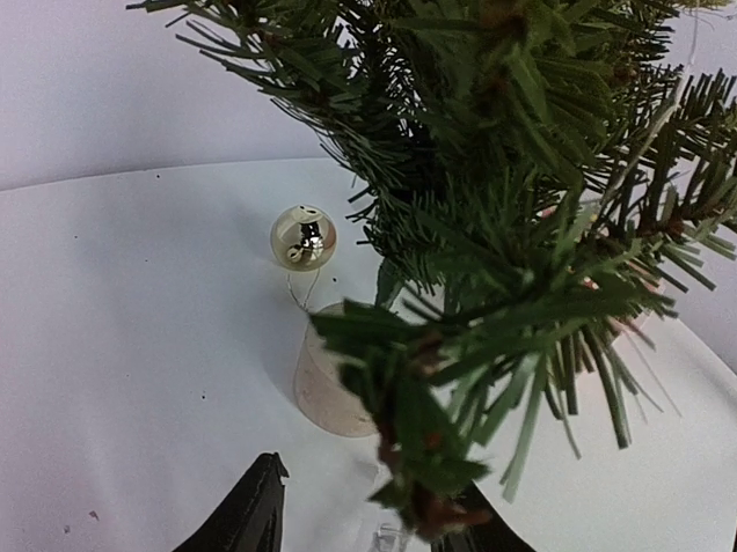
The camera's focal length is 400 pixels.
Check which of point (347,251) and point (64,281) is farther from the camera. Answer: Point (347,251).
Give the depth of the gold ball at pixel (304,237) relative to the camera. [cm] Spell it out. Answer: Thirty-two centimetres.
Estimate the camera's range to point (64,201). [cm] Spell it out. Answer: Thirty-two centimetres.
What's the depth of point (242,142) in this frame in cm? Spell it out. Answer: Fifty centimetres.
From this vantage point, how far off is point (258,362) in cm? Spell it out. Answer: Twenty-five centimetres.
Give me the range from the camera to point (210,316). [cm] Spell it out. Answer: Twenty-seven centimetres.
